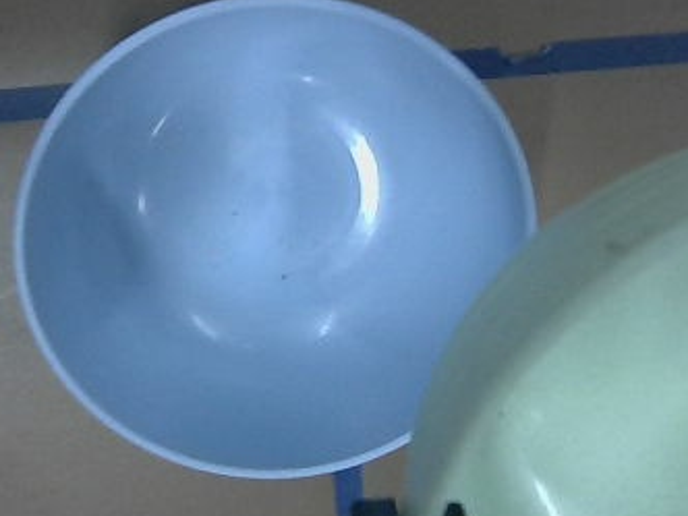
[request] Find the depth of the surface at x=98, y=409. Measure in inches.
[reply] 10.1 in
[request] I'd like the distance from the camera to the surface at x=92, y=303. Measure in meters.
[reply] 0.273 m
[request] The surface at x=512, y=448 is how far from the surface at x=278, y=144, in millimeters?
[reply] 127 mm
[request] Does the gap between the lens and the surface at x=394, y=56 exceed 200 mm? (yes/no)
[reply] yes
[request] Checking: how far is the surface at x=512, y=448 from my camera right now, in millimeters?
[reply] 192 mm
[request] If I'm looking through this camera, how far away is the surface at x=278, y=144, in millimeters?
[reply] 283 mm
